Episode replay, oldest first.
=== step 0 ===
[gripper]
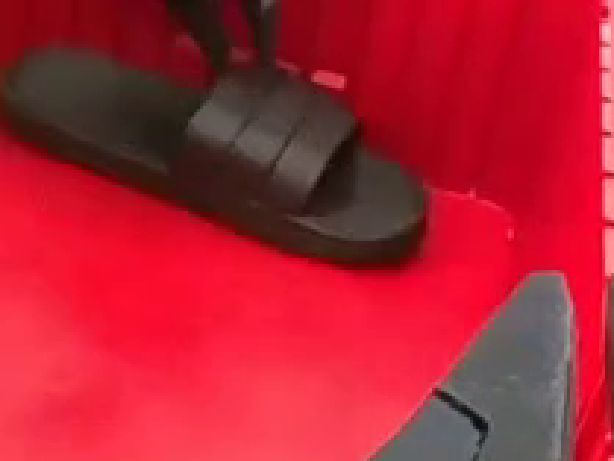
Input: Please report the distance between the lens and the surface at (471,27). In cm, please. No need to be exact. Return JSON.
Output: {"estimate_cm": 53}
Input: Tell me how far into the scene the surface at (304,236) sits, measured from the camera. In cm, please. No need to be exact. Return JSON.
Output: {"estimate_cm": 50}
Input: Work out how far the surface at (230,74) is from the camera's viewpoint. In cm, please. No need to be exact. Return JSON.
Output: {"estimate_cm": 53}
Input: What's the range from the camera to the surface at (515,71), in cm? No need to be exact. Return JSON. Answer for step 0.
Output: {"estimate_cm": 52}
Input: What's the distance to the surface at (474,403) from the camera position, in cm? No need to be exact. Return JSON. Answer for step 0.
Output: {"estimate_cm": 7}
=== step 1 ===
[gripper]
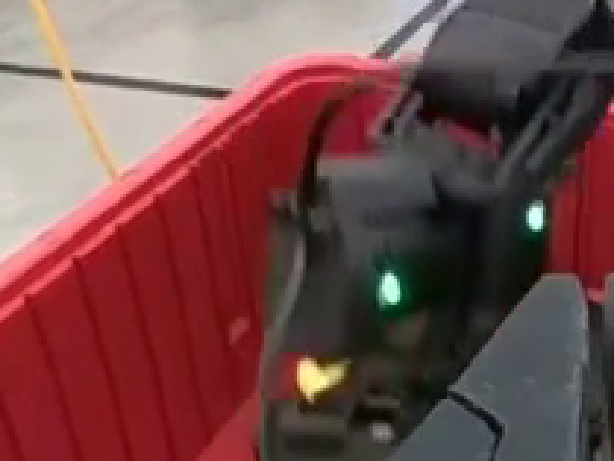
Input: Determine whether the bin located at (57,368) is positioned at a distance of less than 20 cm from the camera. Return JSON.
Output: {"estimate": false}
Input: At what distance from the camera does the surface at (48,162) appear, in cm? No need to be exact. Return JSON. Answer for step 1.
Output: {"estimate_cm": 323}
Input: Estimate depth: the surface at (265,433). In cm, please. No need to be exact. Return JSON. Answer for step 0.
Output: {"estimate_cm": 40}
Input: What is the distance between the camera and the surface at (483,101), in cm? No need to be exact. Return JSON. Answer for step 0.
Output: {"estimate_cm": 54}
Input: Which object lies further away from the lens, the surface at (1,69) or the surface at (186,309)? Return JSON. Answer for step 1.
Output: {"estimate": "surface at (1,69)"}
